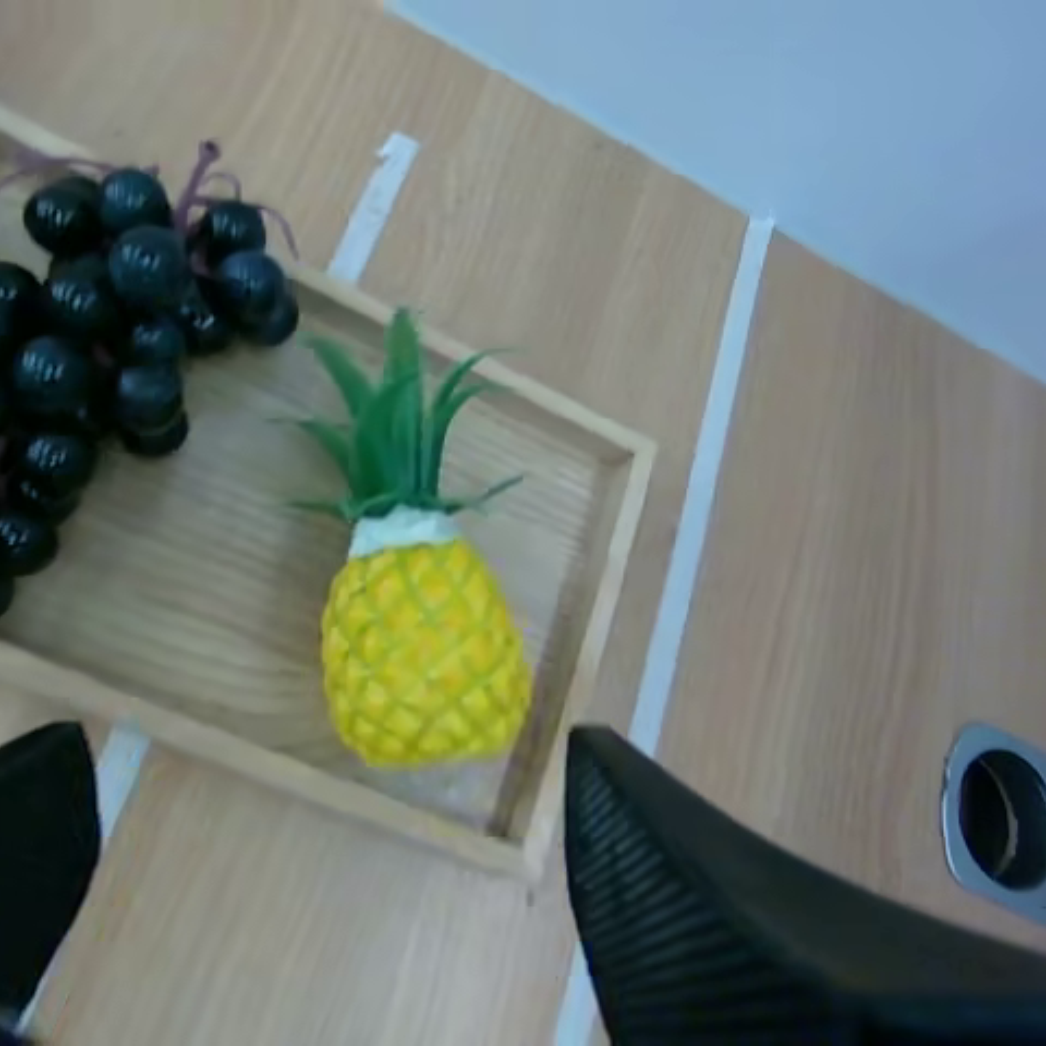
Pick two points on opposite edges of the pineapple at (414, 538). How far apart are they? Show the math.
True span ≈ 11.8 cm
Endpoints: (387, 332), (444, 762)
Span in the image = √((444 − 387)² + (762 − 332)²) = 434 px
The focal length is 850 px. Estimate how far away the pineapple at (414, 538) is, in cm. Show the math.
Depth = focal length × true span / span in the image = 850 × 11.8 / 434 = 23.1 cm
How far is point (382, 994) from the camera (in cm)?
25.8
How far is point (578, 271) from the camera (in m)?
0.35
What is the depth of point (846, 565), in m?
0.36
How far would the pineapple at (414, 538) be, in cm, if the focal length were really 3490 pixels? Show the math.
Depth = focal length × true span / span in the image = 3490 × 11.8 / 434 = 94.9 cm
